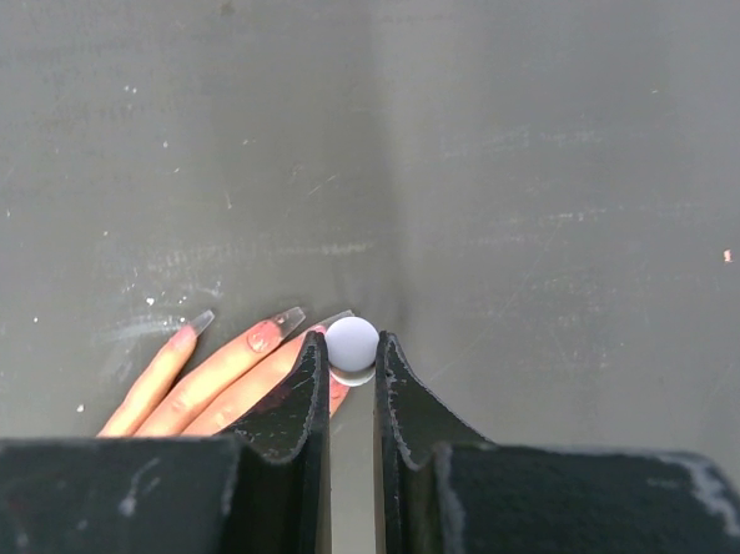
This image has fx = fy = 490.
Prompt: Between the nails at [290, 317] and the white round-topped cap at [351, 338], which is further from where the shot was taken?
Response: nails

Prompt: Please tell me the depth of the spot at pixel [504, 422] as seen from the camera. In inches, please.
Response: 7.3

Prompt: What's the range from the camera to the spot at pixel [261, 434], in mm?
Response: 77

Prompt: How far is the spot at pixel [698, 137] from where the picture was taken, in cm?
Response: 16.3

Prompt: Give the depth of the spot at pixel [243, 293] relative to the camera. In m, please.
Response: 0.193

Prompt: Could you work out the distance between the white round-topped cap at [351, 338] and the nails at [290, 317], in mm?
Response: 64

